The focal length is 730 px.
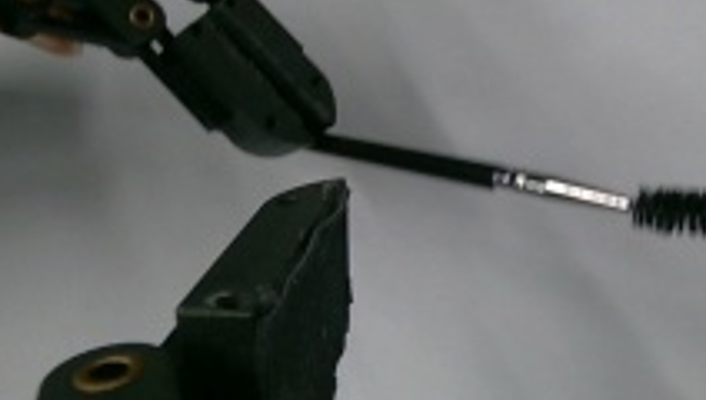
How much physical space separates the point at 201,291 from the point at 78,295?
0.679ft

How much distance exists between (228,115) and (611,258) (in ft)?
0.364

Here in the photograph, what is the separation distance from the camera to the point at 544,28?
0.857 ft

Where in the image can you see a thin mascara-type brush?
[554, 188]

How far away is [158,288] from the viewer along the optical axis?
255mm

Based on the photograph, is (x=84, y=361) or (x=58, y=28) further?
(x=58, y=28)

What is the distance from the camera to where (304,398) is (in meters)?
0.082

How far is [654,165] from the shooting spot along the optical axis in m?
0.211

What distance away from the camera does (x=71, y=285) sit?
269 mm

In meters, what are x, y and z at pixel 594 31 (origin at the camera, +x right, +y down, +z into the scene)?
(0.088, -0.061, 0.252)

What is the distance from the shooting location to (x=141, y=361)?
7.2 cm

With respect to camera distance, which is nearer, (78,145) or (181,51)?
(181,51)

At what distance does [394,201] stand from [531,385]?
7.8 centimetres

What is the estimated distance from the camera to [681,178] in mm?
205

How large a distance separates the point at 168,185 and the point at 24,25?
0.125 metres

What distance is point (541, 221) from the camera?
0.703 feet

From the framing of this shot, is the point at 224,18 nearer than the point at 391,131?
Yes

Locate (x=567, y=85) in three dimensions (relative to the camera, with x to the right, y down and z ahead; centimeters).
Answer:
(7.5, -4.0, 24.2)
